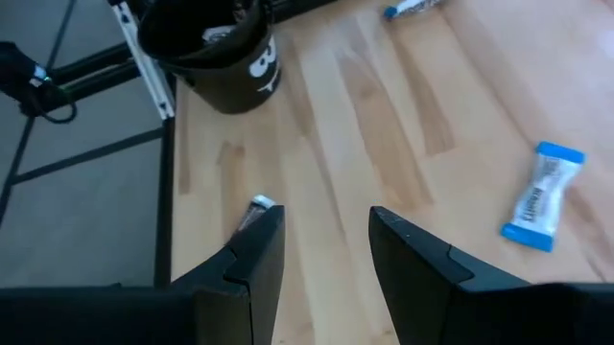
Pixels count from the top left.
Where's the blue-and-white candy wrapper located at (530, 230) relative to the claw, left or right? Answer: right
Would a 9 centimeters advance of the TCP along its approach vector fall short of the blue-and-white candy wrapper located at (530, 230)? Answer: yes
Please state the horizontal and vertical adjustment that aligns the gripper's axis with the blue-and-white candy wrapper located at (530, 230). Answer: right: 16.9 centimeters / down: 7.4 centimeters
